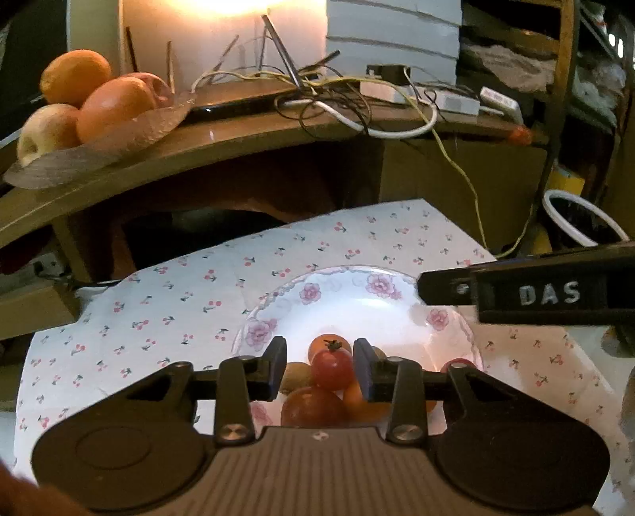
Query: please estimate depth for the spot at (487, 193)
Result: 444 millimeters.
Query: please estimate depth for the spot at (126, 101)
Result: 185 millimeters.
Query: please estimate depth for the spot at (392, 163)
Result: 363 millimeters.
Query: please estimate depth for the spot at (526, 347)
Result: 224 millimeters.
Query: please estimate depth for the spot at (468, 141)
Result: 381 millimeters.
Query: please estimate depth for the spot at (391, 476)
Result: 46 millimeters.
